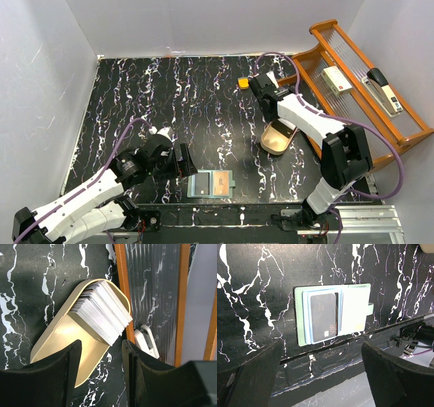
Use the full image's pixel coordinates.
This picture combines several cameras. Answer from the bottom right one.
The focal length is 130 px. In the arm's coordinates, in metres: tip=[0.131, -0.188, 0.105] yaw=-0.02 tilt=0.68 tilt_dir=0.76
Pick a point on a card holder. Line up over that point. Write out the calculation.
Card holder: pixel (356, 308)
Going straight down, the gripper lands at: (295, 319)
Offset right in the picture ≈ 0.120 m
Offset up in the picture ≈ 0.003 m
Picture right, in the arm's axes = (cos(yaw), sin(yaw)) = (cos(-0.02), sin(-0.02)) = (1.000, -0.020)
Picture up, in the arm's axes = (-sin(yaw), cos(yaw)) = (0.020, 1.000)
Move = offset right × picture right + offset up × picture up = 0.120 × (1.000, -0.020) + 0.003 × (0.020, 1.000) = (0.120, 0.001) m
Goal = tip + move = (0.131, -0.188) + (0.120, 0.001) = (0.251, -0.187) m
Length of the move = √(0.120² + 0.001²) = 0.120 m
Lined up before moving (within 0.02 m)? 0.120 ≥ 0.02, so no
